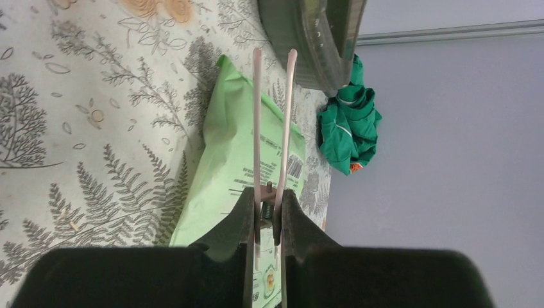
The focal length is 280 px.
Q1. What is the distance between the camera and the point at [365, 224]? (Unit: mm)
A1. 833

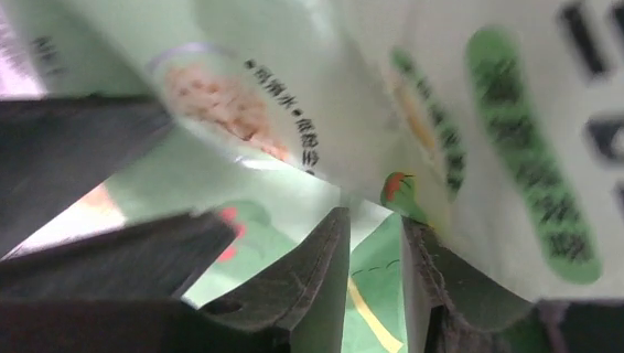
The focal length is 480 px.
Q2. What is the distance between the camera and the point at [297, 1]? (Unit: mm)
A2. 129

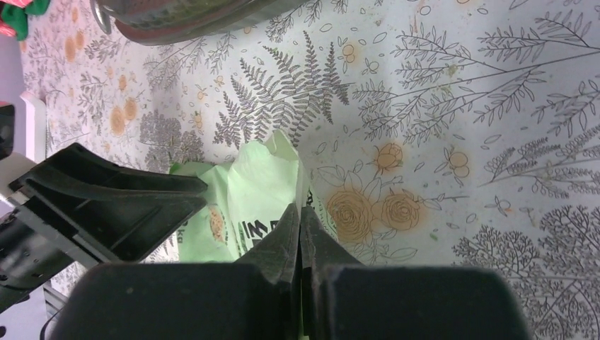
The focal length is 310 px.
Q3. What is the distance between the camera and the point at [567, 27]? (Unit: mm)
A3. 156

